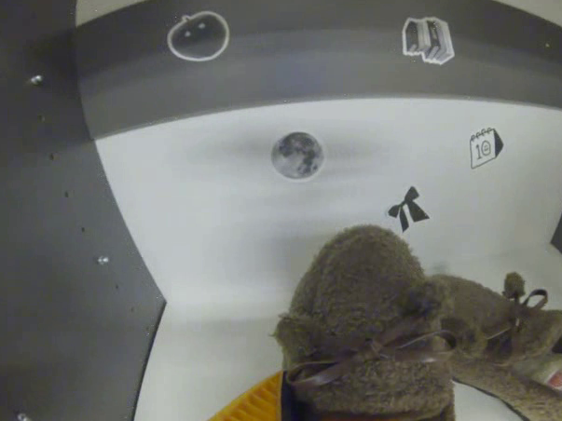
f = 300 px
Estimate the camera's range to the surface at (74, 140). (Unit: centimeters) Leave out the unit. 17.9
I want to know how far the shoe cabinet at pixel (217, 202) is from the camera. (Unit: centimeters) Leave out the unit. 24.5
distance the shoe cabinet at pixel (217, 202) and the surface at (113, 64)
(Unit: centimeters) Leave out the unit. 15.7
